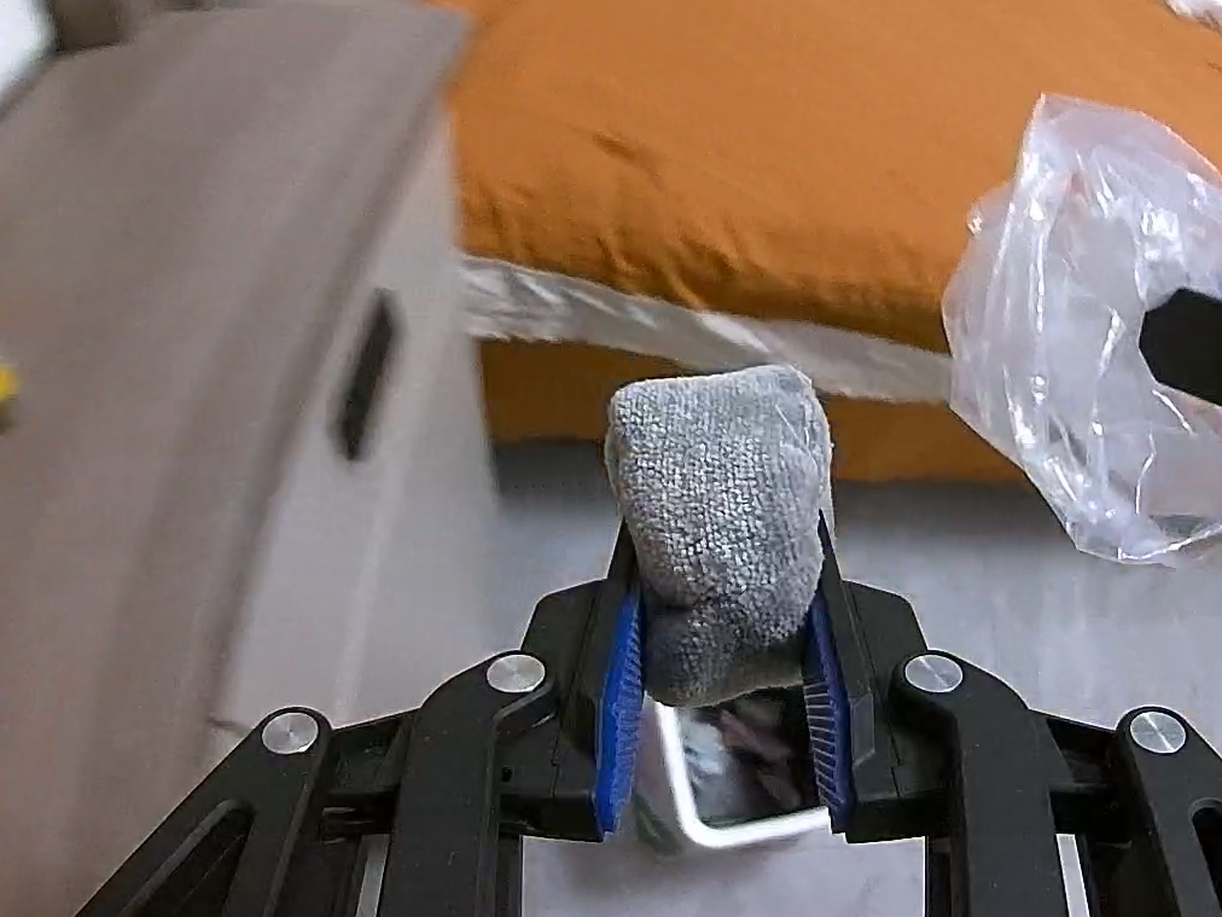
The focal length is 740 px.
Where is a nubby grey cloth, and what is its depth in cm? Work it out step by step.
Pixel: (722, 463)
Edge pixels: (708, 376), (747, 690)
Span in pixels = sqrt((747 - 708)**2 + (690 - 376)**2) = 316 px
True span ~ 4.6 cm
Distance from the camera = focal length * true span / span in pixels = 740 * 4.6 / 316 = 10.8 cm
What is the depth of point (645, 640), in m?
0.093
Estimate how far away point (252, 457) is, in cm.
17.0
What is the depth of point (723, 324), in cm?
74.0
